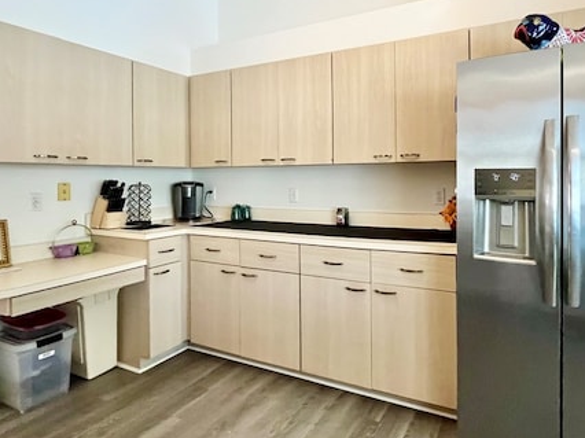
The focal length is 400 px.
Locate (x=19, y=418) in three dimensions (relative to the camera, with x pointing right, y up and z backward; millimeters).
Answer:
(-1465, -1072, -2342)

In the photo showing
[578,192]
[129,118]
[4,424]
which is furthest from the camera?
[129,118]

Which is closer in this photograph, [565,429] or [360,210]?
[565,429]

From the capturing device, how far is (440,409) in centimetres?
219

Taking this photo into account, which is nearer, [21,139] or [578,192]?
[578,192]

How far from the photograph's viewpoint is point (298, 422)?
219 centimetres

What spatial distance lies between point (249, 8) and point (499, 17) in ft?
7.28

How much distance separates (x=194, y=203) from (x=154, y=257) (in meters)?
0.88

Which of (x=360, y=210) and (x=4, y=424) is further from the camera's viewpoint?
(x=360, y=210)

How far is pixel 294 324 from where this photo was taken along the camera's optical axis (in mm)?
2588

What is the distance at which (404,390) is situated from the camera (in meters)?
2.23

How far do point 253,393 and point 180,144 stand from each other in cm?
199

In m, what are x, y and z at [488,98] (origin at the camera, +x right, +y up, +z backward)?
(0.83, 0.51, -1.63)

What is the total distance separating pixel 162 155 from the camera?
10.5 feet

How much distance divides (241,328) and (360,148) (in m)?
1.47

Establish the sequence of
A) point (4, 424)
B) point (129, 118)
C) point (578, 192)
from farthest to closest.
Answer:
point (129, 118), point (4, 424), point (578, 192)

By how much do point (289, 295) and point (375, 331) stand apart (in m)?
0.60

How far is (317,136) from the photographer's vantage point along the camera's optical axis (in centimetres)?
280

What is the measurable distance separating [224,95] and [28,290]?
1.91 m

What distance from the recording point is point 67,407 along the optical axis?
2.42 m

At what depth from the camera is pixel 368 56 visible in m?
2.55

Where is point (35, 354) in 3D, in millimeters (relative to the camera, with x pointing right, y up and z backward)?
(-1444, -761, -2419)

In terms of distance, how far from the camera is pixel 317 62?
2.75 meters
